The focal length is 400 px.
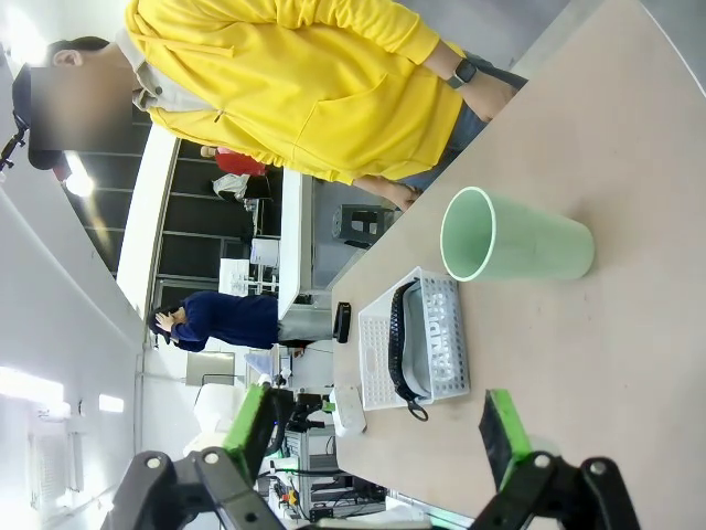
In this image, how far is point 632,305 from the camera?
12.94 inches

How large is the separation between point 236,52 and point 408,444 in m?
0.80

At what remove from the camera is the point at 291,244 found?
2201 mm

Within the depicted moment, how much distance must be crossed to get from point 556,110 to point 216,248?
571.1 centimetres

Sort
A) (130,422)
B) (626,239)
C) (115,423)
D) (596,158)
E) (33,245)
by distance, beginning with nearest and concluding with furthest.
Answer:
(626,239), (596,158), (33,245), (115,423), (130,422)

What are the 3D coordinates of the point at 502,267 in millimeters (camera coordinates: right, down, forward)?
(132, -6, 339)

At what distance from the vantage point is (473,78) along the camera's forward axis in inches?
24.51

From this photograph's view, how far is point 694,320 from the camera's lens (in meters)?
0.26

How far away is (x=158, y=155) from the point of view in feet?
16.97

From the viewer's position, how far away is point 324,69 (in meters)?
0.64

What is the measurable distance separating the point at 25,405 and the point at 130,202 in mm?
3581

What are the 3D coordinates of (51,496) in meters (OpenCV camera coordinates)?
(-2.117, 1.552, 1.905)

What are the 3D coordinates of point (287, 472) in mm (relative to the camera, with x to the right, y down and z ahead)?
(-391, 1161, 2137)

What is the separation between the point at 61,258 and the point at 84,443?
160.2 cm

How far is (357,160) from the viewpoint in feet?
2.61

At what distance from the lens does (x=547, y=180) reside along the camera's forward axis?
45.4 cm

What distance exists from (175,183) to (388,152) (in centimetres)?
558.5

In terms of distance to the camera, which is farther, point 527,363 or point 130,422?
point 130,422

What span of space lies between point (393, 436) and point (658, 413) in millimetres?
609

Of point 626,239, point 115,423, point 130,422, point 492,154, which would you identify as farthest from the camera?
point 130,422

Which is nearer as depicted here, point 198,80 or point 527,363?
point 527,363

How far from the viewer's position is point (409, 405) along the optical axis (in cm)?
59.8

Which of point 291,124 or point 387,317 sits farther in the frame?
point 387,317
